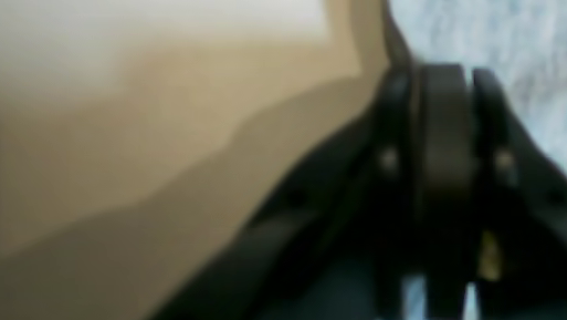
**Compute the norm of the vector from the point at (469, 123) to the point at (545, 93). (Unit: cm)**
Roughly 4.0 cm.

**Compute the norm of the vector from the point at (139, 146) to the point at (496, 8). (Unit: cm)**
Roughly 8.2 cm.

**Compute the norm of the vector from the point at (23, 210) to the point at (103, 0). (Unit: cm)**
Roughly 4.6 cm.

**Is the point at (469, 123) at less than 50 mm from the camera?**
no

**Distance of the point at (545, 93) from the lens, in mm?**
About 125 mm.

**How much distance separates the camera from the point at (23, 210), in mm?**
Maybe 139 mm.

